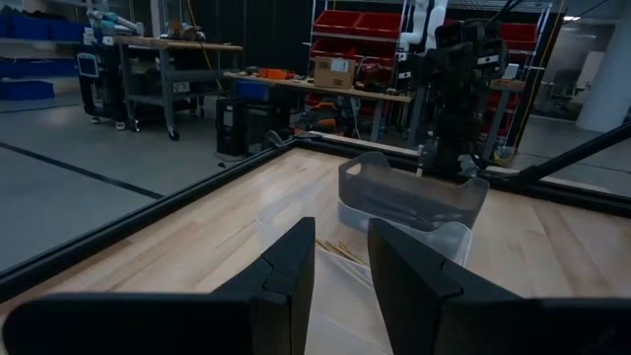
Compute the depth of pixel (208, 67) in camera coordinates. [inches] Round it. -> 153 inches.
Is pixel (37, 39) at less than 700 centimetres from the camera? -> Yes.
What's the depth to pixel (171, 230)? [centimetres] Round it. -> 41 centimetres.
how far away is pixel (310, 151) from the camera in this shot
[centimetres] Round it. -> 79 centimetres.
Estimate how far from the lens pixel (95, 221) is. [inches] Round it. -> 74 inches.
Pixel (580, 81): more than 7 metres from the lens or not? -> No.
